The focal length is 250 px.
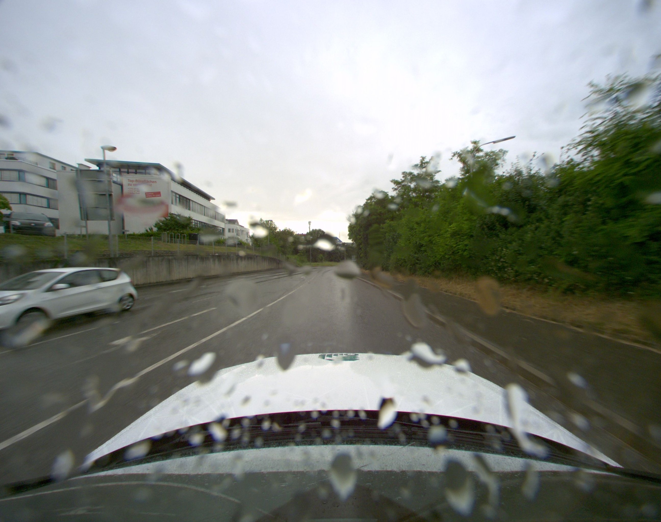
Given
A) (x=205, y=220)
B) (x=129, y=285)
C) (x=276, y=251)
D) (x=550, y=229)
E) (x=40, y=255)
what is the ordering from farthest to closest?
(x=205, y=220) > (x=276, y=251) > (x=40, y=255) > (x=129, y=285) > (x=550, y=229)

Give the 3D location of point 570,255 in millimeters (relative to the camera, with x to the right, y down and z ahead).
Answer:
(5649, -91, 5948)

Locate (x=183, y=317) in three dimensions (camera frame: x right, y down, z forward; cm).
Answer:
(-433, 163, 706)

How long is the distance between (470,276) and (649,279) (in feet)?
18.0

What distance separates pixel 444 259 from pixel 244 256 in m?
24.9

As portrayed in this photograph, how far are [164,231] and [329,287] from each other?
29.9 metres

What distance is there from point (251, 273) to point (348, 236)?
19591 mm

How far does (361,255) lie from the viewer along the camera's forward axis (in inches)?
1581

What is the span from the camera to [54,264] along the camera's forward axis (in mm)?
11131

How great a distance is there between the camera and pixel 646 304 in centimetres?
461

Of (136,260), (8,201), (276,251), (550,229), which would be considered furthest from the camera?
(276,251)

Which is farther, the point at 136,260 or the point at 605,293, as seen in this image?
the point at 136,260

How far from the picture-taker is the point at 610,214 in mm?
6305

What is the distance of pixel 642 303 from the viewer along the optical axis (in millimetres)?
4661

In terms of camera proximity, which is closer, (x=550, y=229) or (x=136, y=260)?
(x=550, y=229)

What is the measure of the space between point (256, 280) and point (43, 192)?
167ft

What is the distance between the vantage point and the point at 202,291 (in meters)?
12.9

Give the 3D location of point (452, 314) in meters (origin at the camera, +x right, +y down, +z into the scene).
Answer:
(2.97, 1.38, 6.27)

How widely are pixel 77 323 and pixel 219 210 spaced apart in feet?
195

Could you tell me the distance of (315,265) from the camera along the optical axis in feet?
229

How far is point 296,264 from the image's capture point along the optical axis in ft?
188

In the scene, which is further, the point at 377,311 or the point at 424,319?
the point at 377,311

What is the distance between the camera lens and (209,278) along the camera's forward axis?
22.2 meters
